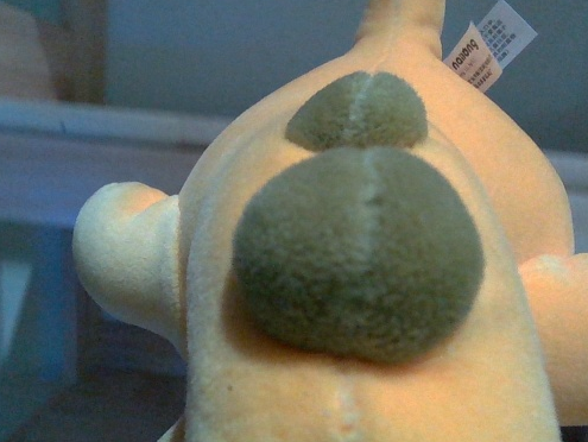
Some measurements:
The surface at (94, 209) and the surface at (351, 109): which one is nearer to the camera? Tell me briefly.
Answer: The surface at (351, 109) is closer to the camera.
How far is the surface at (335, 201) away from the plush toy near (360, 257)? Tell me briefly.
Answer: They're about 0.3 in apart.
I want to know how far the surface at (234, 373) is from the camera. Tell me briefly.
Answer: The camera is 2.6 in from the surface at (234, 373).
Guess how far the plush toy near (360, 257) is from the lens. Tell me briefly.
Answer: About 2.3 in.
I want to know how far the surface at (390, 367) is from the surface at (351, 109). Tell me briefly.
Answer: Estimated: 1.5 in.
